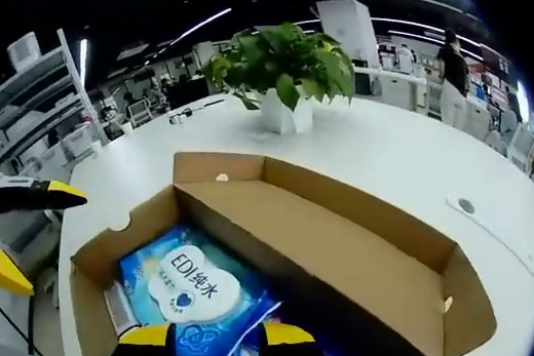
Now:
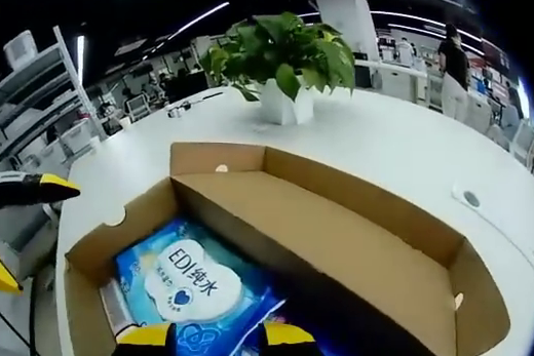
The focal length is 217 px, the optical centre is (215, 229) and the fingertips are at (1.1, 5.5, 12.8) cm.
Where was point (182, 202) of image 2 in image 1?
[183, 209]
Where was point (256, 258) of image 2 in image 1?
[253, 262]
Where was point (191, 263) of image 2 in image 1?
[193, 267]
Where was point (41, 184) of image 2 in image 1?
[49, 191]
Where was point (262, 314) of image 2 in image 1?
[259, 315]
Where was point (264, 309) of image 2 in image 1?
[261, 310]
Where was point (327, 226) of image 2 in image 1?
[321, 234]
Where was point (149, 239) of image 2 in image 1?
[152, 244]
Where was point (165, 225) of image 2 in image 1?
[167, 231]
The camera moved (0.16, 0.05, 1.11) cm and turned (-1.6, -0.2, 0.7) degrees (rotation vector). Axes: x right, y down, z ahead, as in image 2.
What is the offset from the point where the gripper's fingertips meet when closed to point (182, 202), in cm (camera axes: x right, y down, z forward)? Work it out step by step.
In image 1: (183, 209)
Lens distortion: small
Without the rotation = (183, 209) rotated by (1.6, 0.2, -0.7) degrees = (183, 203)
Shift in x = 183 − 182 = 1 px, too small to triangulate
Estimated depth ≈ 24.3 cm
Right of the camera = (x − centre x) × depth ÷ focal length = (182 − 215) × 24.3 ÷ 217 = -3.7 cm
Down from the camera = (y − centre y) × depth ÷ focal length = (202 − 229) × 24.3 ÷ 217 = -3.0 cm
From the fingertips = (right, down, depth) − fingertips = (-3.7, -3.0, 24.3) − (1.1, 5.5, 12.8) = (-4.8, -8.5, 11.5) cm
Between the fingers? no
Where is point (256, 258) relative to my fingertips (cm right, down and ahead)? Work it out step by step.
In image 1: (253, 262)
Lens distortion: small
Without the rotation = (253, 262) rotated by (1.6, 0.2, -0.7) degrees = (254, 255)
Shift in y = 255 − 258 = -3 px, too small to triangulate
Estimated depth ≈ 16.1 cm
Right of the camera = (x − centre x) × depth ÷ focal length = (256 − 215) × 16.1 ÷ 217 = 3.0 cm
Down from the camera = (y − centre y) × depth ÷ focal length = (258 − 229) × 16.1 ÷ 217 = 2.2 cm
From the fingertips = (right, down, depth) − fingertips = (3.0, 2.2, 16.1) − (1.1, 5.5, 12.8) = (1.9, -3.3, 3.3) cm
Between the fingers? no
